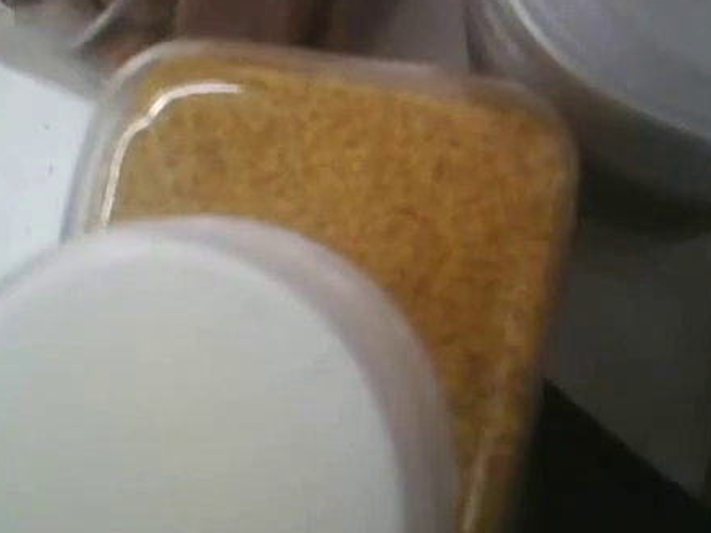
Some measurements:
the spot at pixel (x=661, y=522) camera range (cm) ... 8.5
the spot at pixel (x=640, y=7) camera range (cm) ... 8.6
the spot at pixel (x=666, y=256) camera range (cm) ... 19.0
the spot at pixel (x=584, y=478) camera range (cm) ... 9.2
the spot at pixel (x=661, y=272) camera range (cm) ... 19.0
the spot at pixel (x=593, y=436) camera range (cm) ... 9.7
